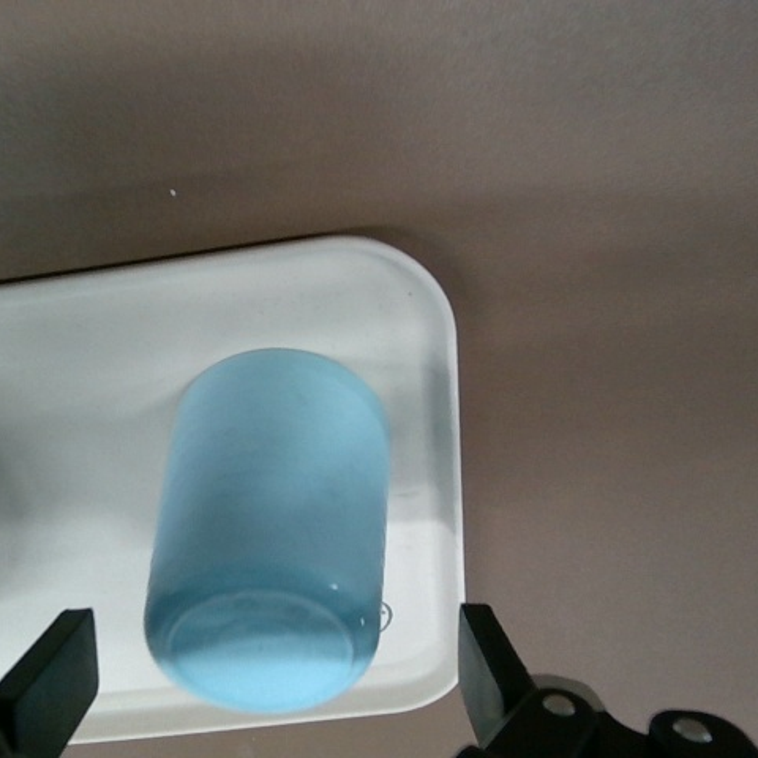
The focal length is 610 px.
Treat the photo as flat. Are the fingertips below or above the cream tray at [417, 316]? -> below
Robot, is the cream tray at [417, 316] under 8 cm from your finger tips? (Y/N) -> N
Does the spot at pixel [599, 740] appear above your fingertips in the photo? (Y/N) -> N
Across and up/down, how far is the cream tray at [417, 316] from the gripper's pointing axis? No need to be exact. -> right: 4 cm and up: 8 cm
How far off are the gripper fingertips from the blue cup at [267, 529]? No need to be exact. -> 4 cm
